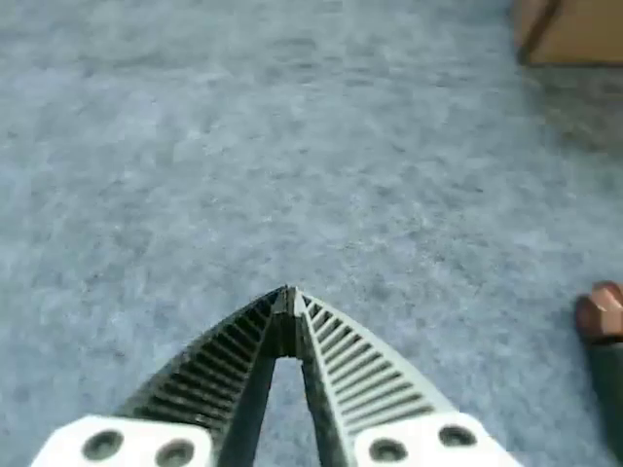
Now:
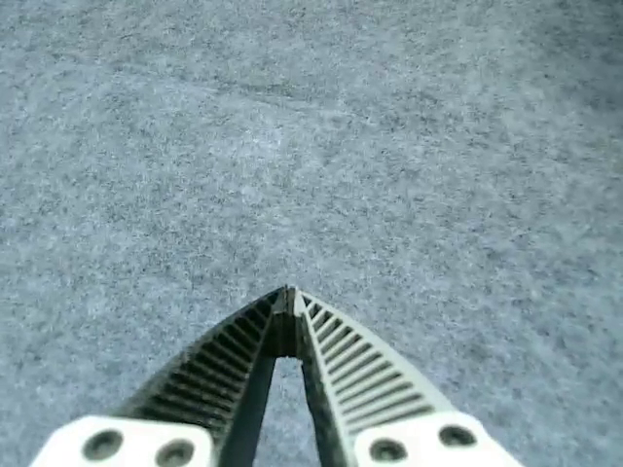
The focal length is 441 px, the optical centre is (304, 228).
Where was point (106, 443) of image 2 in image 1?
on the gripper
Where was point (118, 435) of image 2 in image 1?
on the gripper
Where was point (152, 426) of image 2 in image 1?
on the gripper
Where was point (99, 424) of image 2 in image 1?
on the gripper
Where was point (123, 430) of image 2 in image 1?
on the gripper
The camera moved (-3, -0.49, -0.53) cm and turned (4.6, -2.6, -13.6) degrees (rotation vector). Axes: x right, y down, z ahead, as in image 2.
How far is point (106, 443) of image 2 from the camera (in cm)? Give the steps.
Same point in image 1: it moves with the camera, so can't triangulate
Estimated depth ≈ 7.5 cm
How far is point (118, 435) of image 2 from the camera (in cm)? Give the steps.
Same point in image 1: it moves with the camera, so can't triangulate
Estimated depth ≈ 7.5 cm
